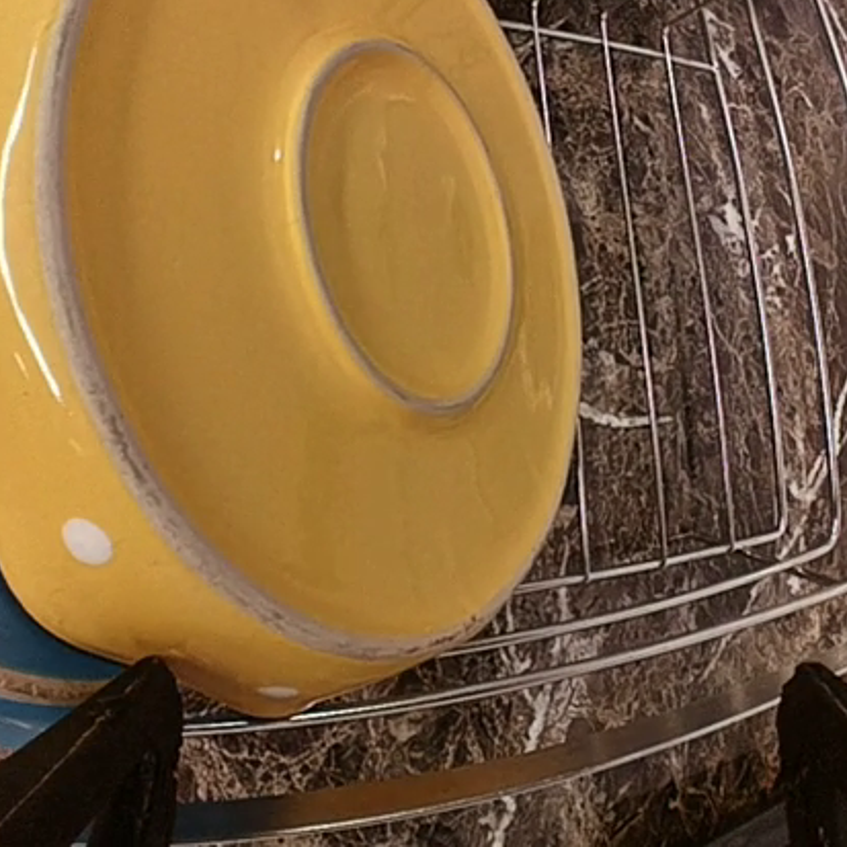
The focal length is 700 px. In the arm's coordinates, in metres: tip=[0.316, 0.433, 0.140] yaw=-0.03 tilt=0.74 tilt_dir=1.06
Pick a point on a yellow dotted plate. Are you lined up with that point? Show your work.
Yellow dotted plate: pixel (226, 277)
Going straight down, the gripper lands at: (420, 667)
Offset right in the image ≈ -0.038 m
Offset up in the image ≈ 0.063 m
Image right, in the arm's axes = (cos(yaw), sin(yaw)) = (cos(-0.03), sin(-0.03)) = (1.000, -0.030)
Image up, in the arm's axes = (-sin(yaw), cos(yaw)) = (0.030, 1.000)
Move = offset right × image right + offset up × image up = -0.038 × (1.000, -0.030) + 0.063 × (0.030, 1.000) = (-0.036, 0.064) m
New position = tip + move = (0.316, 0.433) + (-0.036, 0.064) = (0.280, 0.497) m
Length of the move = √((-0.036)² + 0.064²) = 0.073 m
Lined up (within 0.02 m)? 0.073 ≥ 0.02, so no
